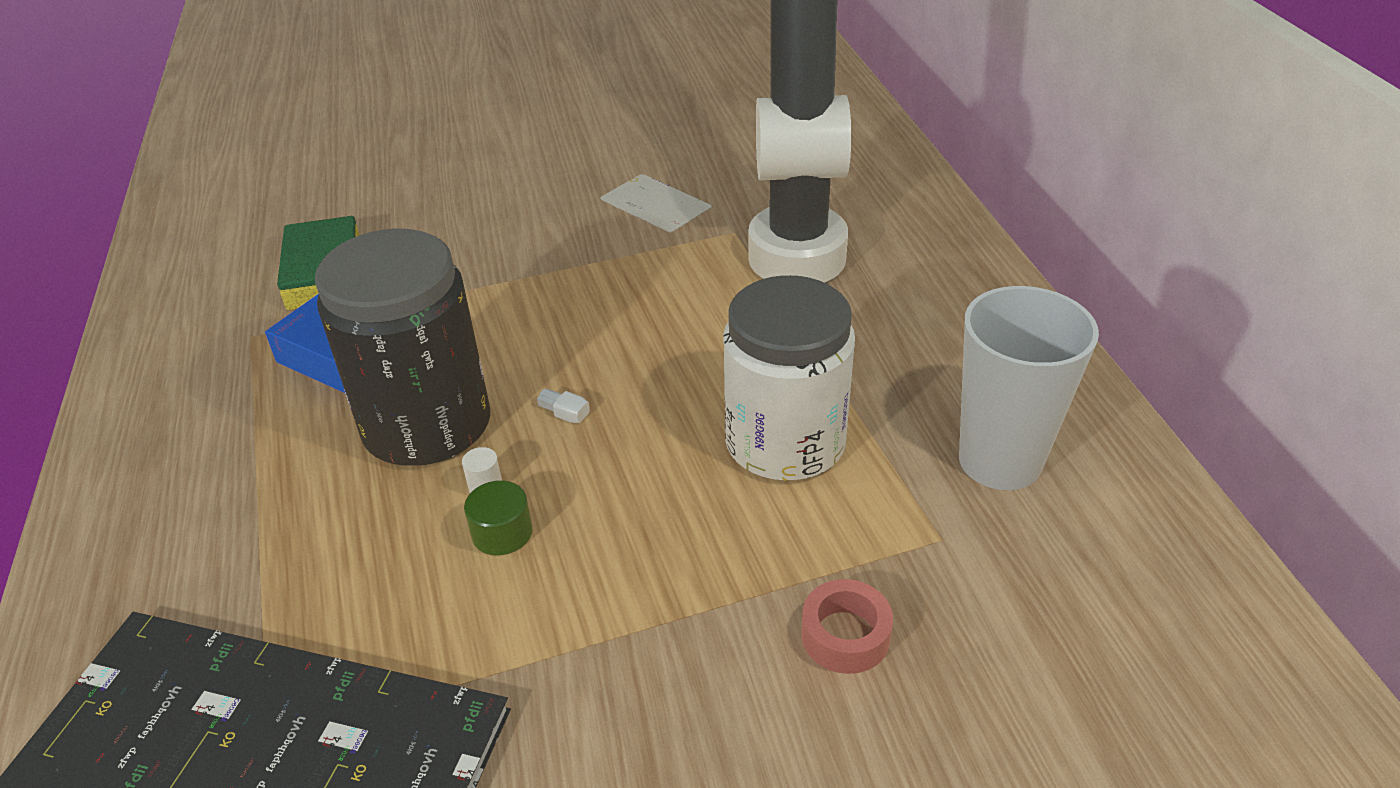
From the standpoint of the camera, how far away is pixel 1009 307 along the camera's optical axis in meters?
0.646

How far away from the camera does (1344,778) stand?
520 millimetres

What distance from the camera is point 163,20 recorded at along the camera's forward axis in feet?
9.754

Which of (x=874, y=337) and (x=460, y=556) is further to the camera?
(x=874, y=337)

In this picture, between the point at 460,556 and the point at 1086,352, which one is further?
the point at 460,556

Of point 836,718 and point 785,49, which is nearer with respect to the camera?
point 836,718

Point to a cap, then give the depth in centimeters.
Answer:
(480, 467), 65.9 centimeters

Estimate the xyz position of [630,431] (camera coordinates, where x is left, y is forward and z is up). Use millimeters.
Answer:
(47, 716, -25)

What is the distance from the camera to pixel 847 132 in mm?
755

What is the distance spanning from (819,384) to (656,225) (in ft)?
1.084

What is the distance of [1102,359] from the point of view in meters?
0.758

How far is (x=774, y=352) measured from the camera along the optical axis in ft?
1.992

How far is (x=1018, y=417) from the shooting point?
2.027 feet

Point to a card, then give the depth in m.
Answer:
(656, 203), 0.929 m

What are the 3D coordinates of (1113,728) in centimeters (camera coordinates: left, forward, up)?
(-21.0, 54.4, -17.0)

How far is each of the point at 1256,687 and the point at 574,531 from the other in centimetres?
38.5

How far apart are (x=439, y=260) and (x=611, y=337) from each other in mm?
182

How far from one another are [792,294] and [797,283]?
0.012 m

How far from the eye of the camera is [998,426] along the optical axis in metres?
0.629
